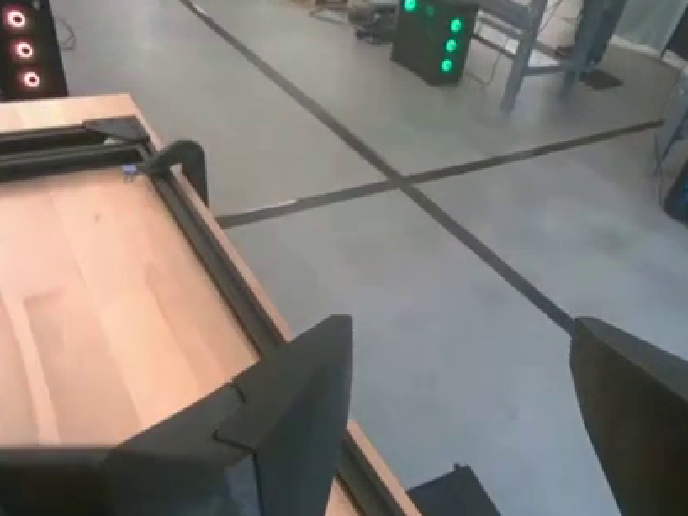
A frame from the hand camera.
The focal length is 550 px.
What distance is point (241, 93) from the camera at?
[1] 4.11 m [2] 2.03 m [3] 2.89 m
[3] 2.89 m
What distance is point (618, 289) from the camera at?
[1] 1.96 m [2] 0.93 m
[1] 1.96 m
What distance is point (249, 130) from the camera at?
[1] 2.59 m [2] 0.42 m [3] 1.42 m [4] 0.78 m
[1] 2.59 m
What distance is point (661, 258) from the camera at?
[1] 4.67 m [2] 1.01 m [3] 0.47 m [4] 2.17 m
[4] 2.17 m
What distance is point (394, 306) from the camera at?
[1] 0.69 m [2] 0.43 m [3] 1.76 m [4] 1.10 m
[3] 1.76 m
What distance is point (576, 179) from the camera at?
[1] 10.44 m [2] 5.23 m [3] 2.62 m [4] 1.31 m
[3] 2.62 m
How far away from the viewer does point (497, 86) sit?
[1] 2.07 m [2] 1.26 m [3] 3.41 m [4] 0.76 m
[3] 3.41 m
